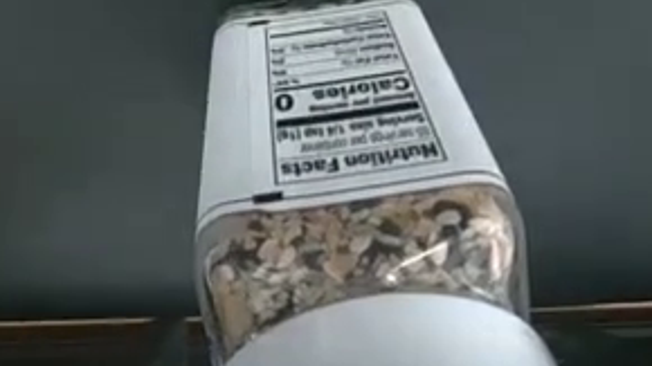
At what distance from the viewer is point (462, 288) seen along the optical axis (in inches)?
3.29

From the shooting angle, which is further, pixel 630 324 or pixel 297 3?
pixel 630 324

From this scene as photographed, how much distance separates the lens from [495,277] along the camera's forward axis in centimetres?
8.7

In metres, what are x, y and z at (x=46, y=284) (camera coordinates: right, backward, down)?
(-0.073, -0.188, 0.027)

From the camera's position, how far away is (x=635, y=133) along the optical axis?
0.179 m

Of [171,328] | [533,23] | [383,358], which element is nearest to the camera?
[383,358]

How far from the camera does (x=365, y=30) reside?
0.132 m

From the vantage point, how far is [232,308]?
86 mm

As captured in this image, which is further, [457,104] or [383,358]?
[457,104]

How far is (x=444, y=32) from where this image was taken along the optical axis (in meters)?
0.160

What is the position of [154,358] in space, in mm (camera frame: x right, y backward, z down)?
(-21, -90, 22)

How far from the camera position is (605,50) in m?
0.166

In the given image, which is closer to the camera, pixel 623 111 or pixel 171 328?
pixel 171 328

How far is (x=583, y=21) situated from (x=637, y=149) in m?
0.039

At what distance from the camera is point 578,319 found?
0.208m

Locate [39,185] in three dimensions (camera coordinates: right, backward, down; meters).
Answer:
(-0.068, -0.172, 0.001)

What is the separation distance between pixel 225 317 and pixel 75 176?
0.323 feet

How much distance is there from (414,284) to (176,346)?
3.7cm

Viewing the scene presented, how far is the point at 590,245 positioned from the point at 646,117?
3.9 centimetres

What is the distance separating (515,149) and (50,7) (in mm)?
109

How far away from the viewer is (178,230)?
183 millimetres

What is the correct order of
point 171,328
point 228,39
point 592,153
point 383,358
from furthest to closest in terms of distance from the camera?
1. point 592,153
2. point 228,39
3. point 171,328
4. point 383,358

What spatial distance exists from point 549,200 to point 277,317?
12.3 cm
